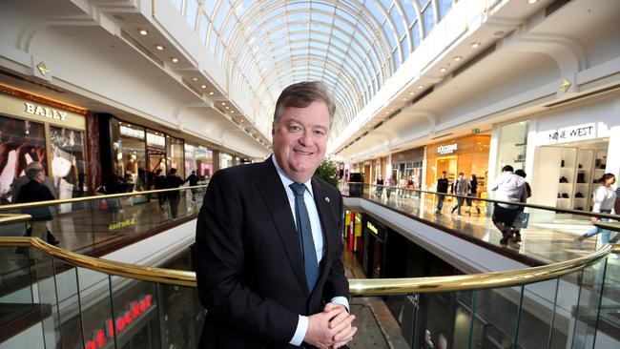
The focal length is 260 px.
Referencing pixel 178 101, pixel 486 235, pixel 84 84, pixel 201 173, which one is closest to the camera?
pixel 486 235

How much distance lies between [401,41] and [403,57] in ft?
3.24

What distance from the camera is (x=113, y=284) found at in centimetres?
296

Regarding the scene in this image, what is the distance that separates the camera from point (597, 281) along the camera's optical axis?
267 centimetres

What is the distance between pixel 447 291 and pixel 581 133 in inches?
368

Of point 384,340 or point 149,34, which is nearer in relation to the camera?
point 149,34

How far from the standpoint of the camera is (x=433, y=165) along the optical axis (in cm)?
1756

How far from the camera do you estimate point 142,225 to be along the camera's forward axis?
669cm

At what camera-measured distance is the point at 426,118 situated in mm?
15867

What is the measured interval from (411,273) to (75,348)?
1155cm

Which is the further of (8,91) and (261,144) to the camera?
(261,144)

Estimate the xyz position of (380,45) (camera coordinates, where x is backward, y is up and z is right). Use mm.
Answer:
(-19453, 9772, 5301)

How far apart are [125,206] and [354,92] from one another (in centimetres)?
3024

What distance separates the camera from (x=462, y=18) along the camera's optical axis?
301 inches

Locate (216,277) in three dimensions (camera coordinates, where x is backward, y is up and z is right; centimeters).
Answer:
(-90, -36, -33)

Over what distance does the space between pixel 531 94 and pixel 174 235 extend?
12025mm

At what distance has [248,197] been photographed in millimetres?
1015

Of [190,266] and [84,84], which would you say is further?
[190,266]

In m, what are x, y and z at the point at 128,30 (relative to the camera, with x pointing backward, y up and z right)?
(-6.71, 3.77, -4.74)

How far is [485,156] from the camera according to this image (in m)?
13.0

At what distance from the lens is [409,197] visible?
1083 cm

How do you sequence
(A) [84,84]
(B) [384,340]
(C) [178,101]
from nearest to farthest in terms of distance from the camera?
(A) [84,84]
(B) [384,340]
(C) [178,101]

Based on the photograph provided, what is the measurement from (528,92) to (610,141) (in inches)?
104
